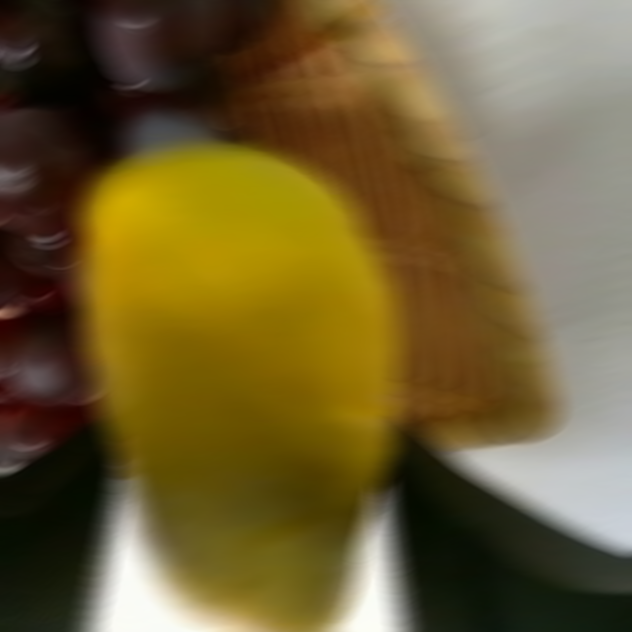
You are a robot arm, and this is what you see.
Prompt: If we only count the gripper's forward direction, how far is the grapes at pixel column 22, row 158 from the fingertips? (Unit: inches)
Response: 0.7 inches more.

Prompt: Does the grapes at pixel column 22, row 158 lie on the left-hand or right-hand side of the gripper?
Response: It's left for the grapes at pixel column 22, row 158.

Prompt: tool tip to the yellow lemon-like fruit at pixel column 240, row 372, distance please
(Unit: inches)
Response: 1.5 inches away.

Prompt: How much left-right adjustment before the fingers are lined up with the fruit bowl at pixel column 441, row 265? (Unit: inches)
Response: Something like 1.7 inches to the right.

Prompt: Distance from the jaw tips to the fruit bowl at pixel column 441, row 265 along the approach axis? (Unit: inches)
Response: It's 1.2 inches.

